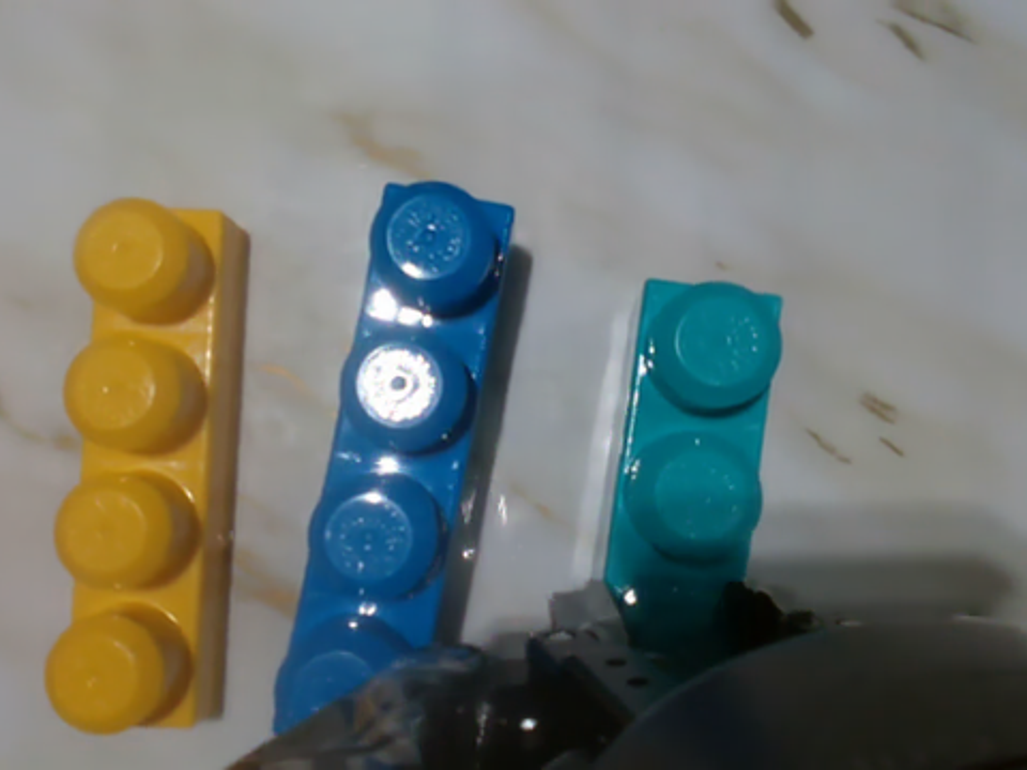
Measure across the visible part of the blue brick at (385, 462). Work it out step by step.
Actual span ≈ 3.1 cm
Edges: (332, 451), (466, 480)
Apparent span = √((466 − 332)² + (480 − 451)²) = 137 px
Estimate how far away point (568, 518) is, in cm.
25.3
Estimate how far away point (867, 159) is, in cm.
25.9
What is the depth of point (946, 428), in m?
0.252
